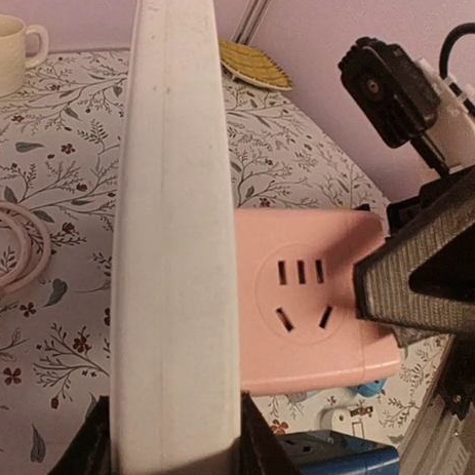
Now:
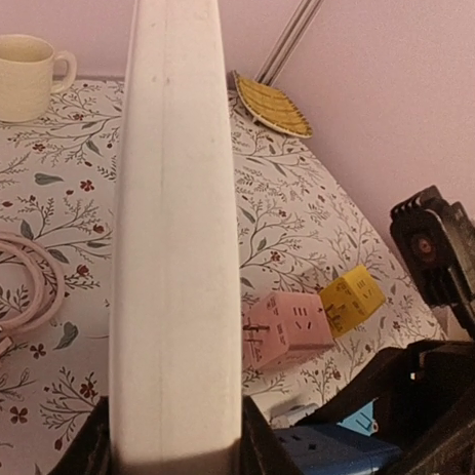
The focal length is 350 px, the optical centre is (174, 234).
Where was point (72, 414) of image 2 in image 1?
[66, 371]
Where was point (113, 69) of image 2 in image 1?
[88, 41]
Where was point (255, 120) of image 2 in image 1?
[235, 77]
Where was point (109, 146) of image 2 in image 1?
[87, 111]
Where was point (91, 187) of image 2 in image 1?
[72, 149]
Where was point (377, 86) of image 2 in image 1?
[353, 34]
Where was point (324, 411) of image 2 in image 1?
moved
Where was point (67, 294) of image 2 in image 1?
[54, 252]
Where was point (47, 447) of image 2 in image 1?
[43, 407]
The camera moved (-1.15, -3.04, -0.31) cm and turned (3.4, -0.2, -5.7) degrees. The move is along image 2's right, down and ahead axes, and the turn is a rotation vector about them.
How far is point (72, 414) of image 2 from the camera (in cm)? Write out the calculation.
In image 1: (66, 371)
Lens distortion: too large to triangulate
Depth: about 23.2 cm
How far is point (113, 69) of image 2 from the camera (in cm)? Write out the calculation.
In image 1: (88, 41)
Lens distortion: too large to triangulate
Depth: about 57.0 cm
